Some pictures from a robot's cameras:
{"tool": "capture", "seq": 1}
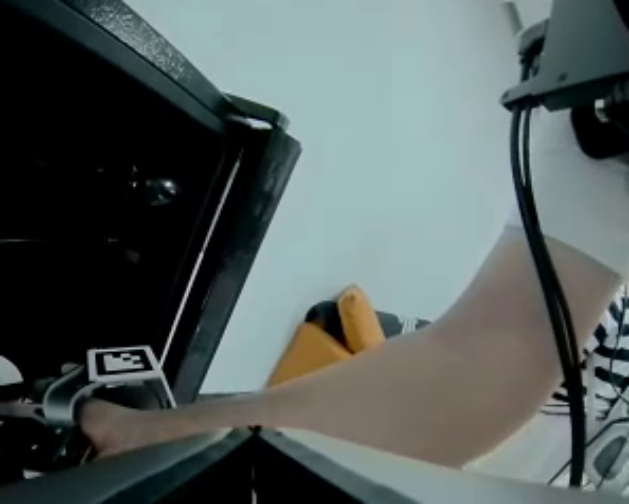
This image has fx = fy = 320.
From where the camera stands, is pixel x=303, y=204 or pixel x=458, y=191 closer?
pixel x=303, y=204
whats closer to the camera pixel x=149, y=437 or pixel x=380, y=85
pixel x=149, y=437
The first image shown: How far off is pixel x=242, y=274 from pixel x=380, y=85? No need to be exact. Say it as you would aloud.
one hundred eight centimetres
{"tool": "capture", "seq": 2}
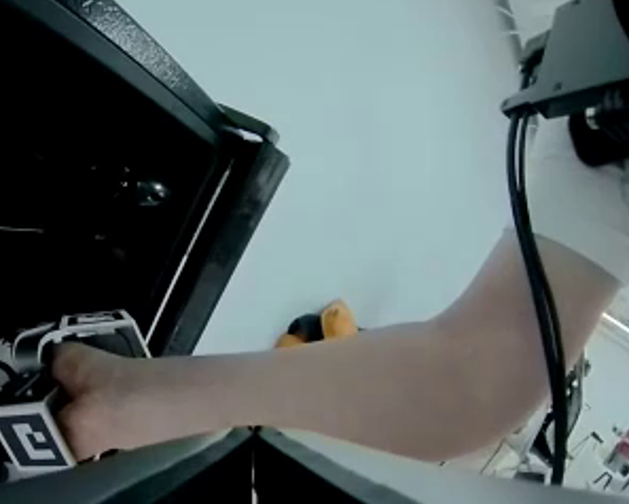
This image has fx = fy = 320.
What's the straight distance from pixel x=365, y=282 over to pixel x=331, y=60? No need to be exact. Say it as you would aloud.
one hundred three centimetres
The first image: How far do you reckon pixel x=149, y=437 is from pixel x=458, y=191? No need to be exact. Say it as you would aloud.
two hundred two centimetres
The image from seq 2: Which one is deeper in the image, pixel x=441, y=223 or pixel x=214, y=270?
pixel x=441, y=223
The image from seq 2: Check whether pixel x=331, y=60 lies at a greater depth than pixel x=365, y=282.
no
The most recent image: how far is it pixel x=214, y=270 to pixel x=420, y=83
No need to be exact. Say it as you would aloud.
one hundred thirty-two centimetres
